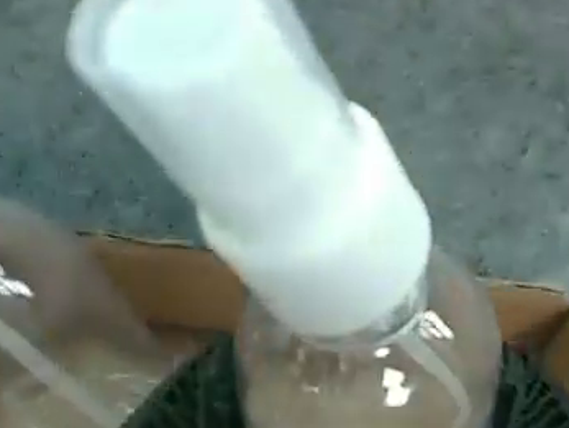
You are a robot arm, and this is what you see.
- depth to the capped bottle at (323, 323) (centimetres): 8.3
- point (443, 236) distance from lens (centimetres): 21.1
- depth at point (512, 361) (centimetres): 11.3
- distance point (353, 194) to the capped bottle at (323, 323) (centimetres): 1.8
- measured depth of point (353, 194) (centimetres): 7.2
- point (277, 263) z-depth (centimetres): 7.5
